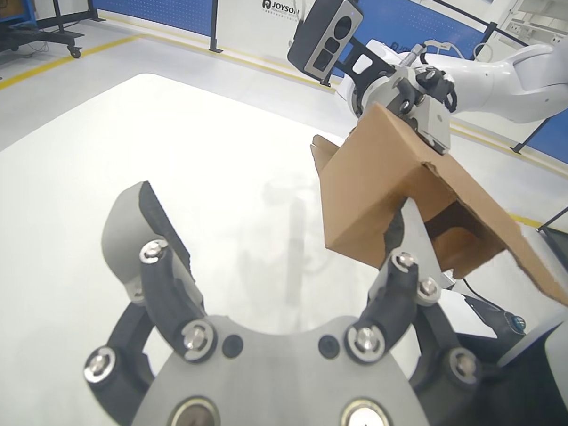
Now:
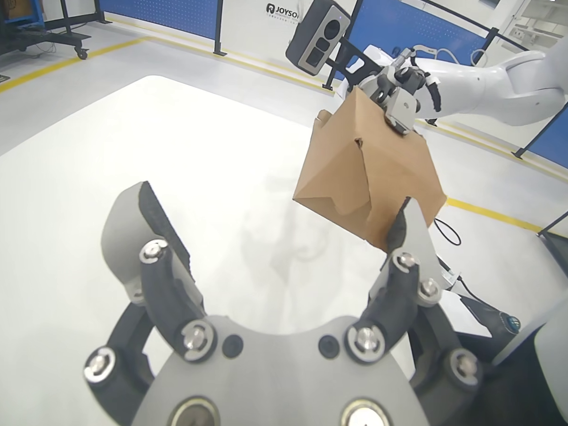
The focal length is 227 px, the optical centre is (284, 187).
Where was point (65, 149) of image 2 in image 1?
[51, 153]
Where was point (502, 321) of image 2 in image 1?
[507, 321]
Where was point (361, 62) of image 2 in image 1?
[368, 61]
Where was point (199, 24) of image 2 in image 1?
[194, 20]
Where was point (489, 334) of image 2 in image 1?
[494, 335]
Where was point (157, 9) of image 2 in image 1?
[151, 6]
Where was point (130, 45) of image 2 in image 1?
[124, 42]
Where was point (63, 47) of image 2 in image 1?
[56, 46]
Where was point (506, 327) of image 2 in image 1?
[511, 327]
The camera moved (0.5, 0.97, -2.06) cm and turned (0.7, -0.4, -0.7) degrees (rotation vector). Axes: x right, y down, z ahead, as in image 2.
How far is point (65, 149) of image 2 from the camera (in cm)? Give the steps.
Match in image 1: (51, 153)
Lens distortion: too large to triangulate
Depth: about 32.2 cm
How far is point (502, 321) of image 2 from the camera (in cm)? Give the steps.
Match in image 1: (507, 321)
Lens distortion: too large to triangulate
Depth: about 60.0 cm
